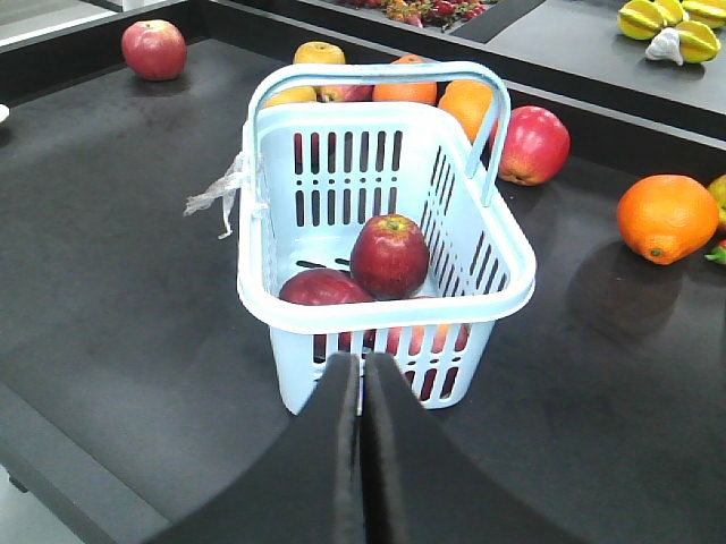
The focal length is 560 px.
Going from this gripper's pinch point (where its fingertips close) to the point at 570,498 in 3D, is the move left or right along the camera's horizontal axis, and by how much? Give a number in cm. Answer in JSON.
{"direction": "right", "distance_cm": 14.9}

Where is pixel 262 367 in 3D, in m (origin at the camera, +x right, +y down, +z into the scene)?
(-0.086, 0.091, 0.484)

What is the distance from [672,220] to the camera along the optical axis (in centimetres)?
57.1

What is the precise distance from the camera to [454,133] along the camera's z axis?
1.679 ft

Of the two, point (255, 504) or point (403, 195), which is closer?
point (255, 504)

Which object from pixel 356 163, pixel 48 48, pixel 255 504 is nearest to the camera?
pixel 255 504

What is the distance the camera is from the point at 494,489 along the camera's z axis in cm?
7.2

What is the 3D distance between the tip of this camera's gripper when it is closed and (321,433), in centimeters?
3.7

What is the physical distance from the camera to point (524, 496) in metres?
0.41

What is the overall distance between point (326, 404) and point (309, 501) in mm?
27

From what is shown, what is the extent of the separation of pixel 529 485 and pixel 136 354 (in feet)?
1.10

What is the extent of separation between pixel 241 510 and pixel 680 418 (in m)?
0.50

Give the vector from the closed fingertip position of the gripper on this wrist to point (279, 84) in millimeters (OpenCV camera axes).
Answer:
(-54, -145, 241)

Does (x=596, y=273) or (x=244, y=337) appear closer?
(x=244, y=337)

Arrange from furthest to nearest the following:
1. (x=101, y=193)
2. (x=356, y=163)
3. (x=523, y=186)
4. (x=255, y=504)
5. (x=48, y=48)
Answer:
(x=48, y=48) > (x=523, y=186) > (x=101, y=193) > (x=356, y=163) > (x=255, y=504)

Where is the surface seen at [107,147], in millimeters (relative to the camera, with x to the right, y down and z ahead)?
(-333, -149, 735)

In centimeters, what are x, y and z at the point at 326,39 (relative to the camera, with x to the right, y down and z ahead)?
(-6.0, -36.0, 90.7)

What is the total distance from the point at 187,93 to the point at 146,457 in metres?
0.62

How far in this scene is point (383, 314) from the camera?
34.0cm

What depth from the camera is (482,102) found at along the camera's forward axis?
0.72 meters

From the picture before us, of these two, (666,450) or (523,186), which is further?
(523,186)

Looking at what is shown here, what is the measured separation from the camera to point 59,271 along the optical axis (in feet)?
1.82

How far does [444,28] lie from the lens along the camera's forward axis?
112.8 cm

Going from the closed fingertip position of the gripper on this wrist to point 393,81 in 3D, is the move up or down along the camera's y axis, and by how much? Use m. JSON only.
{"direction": "up", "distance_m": 0.150}

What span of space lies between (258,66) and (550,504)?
821mm

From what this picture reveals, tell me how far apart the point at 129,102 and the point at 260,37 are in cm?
27.3

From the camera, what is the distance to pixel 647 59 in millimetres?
1044
